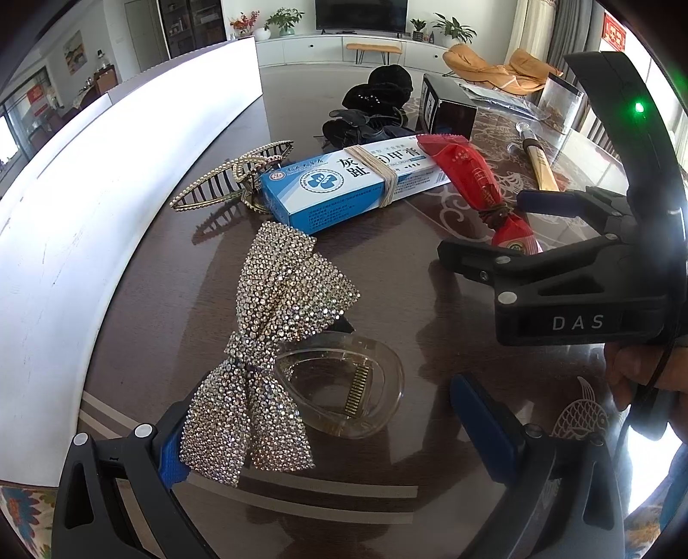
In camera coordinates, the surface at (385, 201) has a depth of 0.155 m.
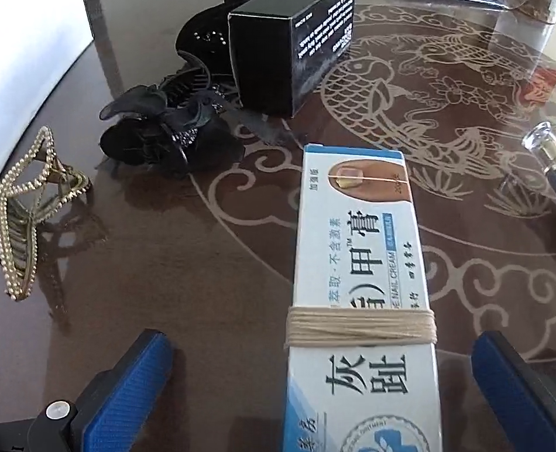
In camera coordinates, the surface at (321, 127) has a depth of 0.182 m.
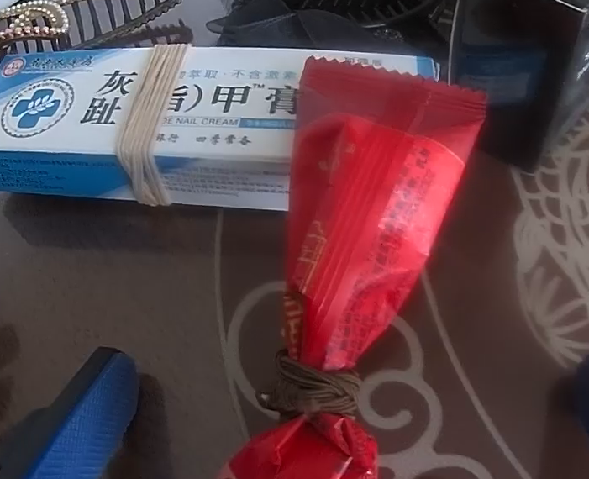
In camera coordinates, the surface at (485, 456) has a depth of 0.103 m.
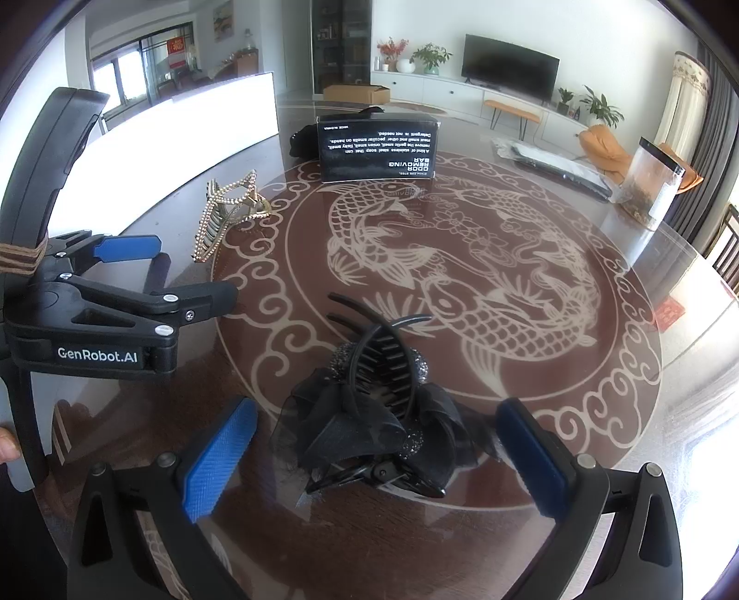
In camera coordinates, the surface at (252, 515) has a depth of 0.085 m.
